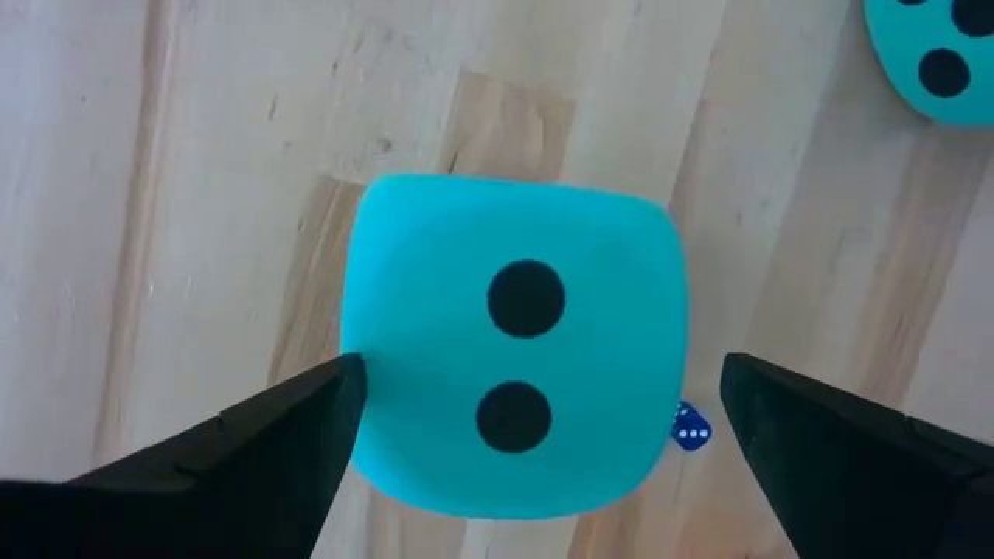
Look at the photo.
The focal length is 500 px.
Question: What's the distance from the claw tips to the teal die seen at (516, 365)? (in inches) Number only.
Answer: 0.3

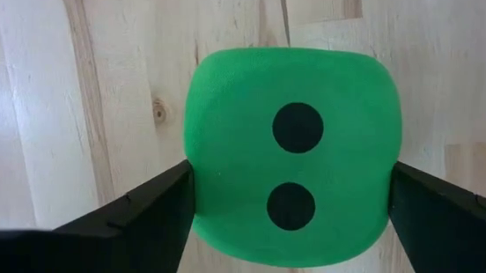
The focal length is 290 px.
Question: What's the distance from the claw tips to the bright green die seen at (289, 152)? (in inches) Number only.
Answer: 0.7

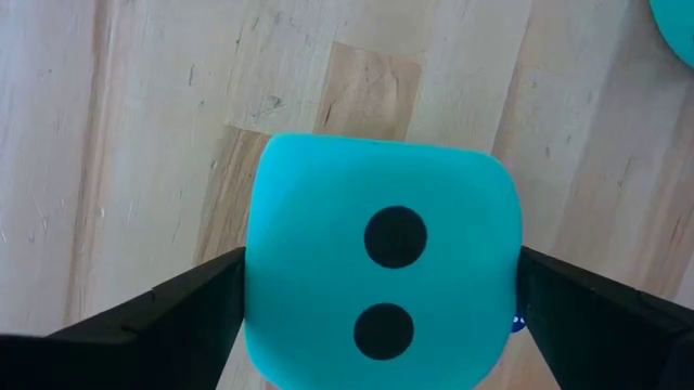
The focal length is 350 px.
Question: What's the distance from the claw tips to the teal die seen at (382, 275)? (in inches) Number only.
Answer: 0.6

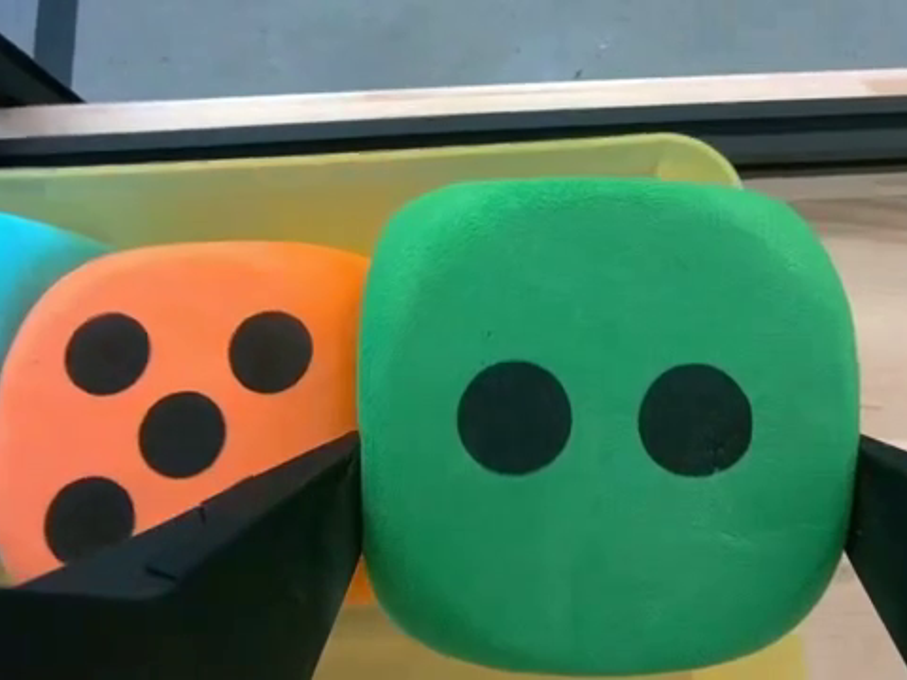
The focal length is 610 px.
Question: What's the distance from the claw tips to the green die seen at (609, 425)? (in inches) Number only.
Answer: 0.7

